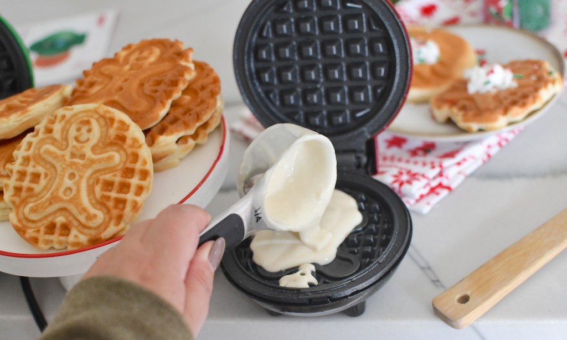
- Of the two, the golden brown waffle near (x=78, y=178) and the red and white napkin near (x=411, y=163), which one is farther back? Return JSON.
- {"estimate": "red and white napkin"}
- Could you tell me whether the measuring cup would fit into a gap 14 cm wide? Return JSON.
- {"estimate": true}
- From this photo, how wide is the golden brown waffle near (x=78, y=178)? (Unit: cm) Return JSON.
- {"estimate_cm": 10.7}
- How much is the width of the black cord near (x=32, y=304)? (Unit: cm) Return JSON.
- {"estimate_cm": 0.7}
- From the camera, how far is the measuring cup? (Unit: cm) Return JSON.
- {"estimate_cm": 54.1}
